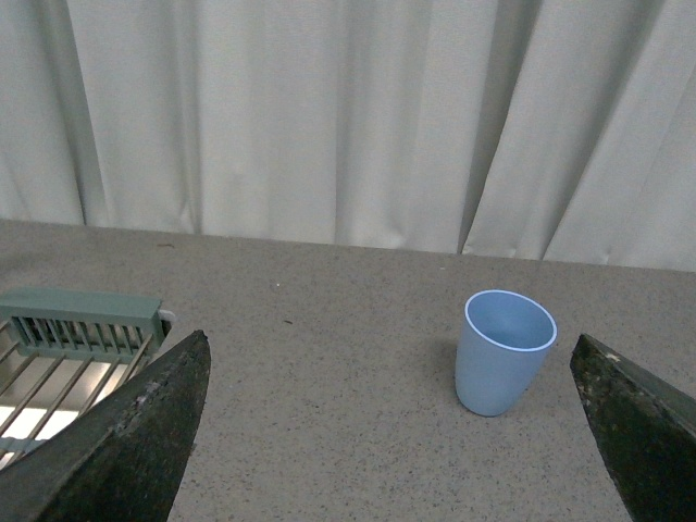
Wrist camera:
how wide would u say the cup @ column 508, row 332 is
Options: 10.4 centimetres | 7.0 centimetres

7.0 centimetres

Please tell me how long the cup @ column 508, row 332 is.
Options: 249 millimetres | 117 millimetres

117 millimetres

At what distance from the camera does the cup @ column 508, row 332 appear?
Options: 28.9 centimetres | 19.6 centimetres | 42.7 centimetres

42.7 centimetres

